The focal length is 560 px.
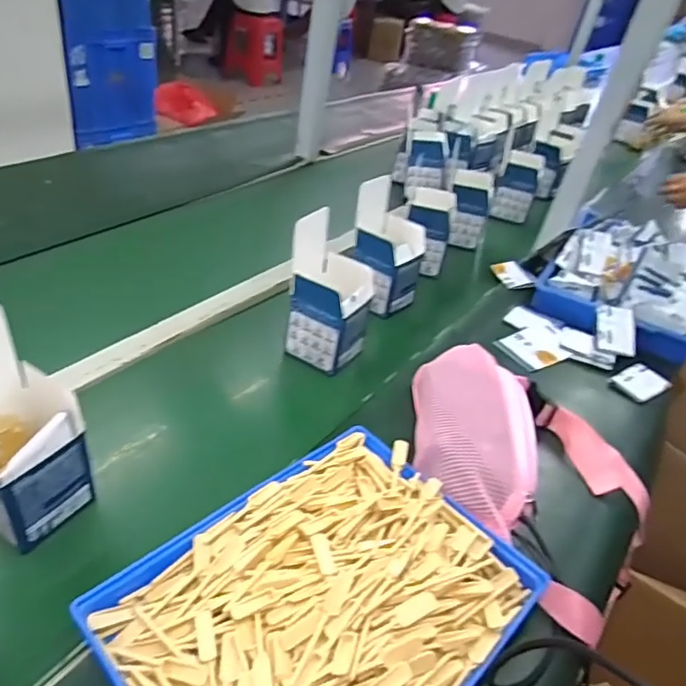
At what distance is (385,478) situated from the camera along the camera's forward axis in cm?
54.1

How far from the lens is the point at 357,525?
0.487 meters

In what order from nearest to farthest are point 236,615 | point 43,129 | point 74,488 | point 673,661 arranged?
point 236,615
point 74,488
point 673,661
point 43,129

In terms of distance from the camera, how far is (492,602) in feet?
1.492

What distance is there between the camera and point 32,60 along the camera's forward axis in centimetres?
205.6

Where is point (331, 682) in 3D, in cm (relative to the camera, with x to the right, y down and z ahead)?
(-0.8, 23.1, 37.5)

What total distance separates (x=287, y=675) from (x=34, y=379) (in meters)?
0.339

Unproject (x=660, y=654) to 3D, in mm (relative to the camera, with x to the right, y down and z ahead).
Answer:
(450, 442, 806)

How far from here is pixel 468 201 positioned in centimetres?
108.5

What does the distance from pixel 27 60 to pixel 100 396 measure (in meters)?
1.516

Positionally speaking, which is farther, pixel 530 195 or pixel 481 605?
pixel 530 195

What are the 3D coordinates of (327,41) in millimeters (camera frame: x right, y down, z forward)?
(-34, -621, 1193)

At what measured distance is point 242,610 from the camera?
0.416 m

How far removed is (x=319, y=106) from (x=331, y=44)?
121 mm

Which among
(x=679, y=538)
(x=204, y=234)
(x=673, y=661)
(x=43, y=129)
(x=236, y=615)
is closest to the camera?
(x=236, y=615)

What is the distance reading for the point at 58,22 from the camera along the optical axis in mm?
2050

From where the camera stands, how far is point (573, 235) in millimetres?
989

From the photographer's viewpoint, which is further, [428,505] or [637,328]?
[637,328]

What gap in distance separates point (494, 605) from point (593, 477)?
25.5cm

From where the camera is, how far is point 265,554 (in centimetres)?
46.1

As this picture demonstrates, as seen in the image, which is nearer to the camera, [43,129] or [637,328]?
[637,328]

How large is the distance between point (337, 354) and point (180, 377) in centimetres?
75.2

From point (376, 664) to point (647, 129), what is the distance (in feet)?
6.573
